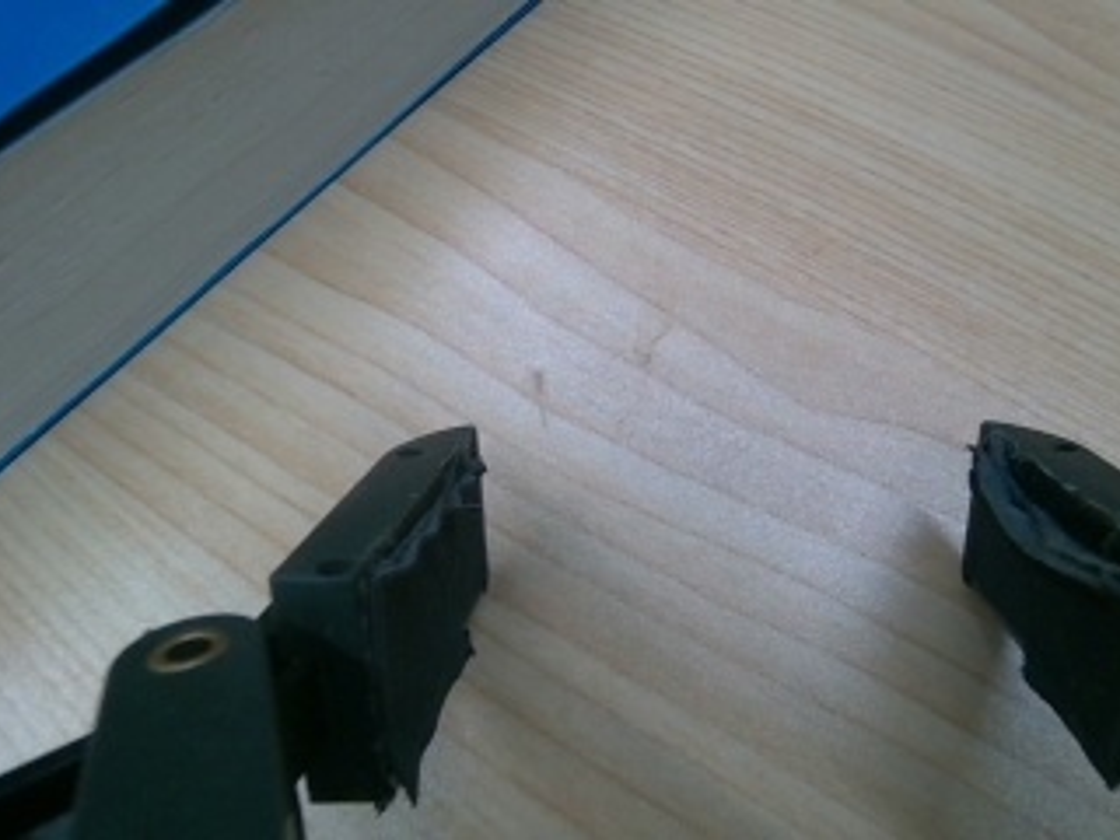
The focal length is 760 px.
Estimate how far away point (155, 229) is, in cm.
11.4
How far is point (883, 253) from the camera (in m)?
0.132
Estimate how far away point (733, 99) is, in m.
0.150
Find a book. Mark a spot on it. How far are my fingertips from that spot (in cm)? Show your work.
Where the fingertips would meet: pixel (723, 478), depth ≈ 11.2 cm
Book: pixel (89, 232), depth ≈ 10.6 cm
Forward = object depth - fingertip depth = 10.6 - 11.2 = -0.6 cm
Right of the fingertips ≈ -9.0 cm
Down from the fingertips ≈ -3.5 cm
Distance = √(forward² + right² + down²) = √((-0.6)² + (-9.0)² + (-3.5)²) = 9.7 cm
